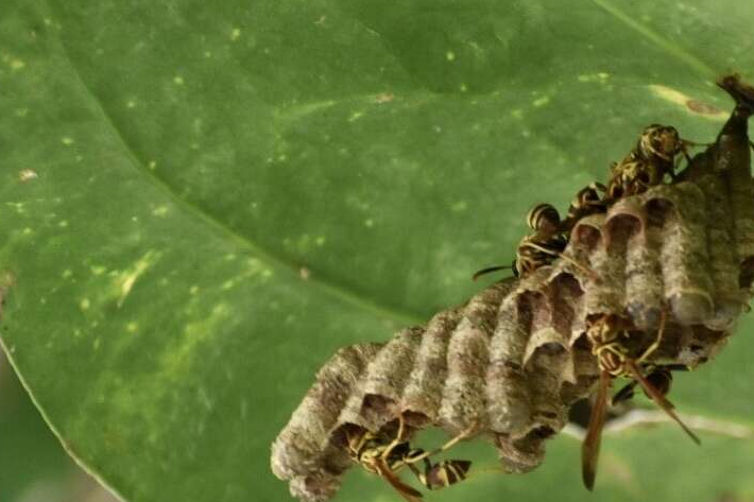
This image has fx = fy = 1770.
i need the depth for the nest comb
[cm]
14.9 cm.
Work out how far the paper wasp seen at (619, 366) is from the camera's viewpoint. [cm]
14.1 cm.
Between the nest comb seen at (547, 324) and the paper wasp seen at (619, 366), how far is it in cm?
1.0 cm.
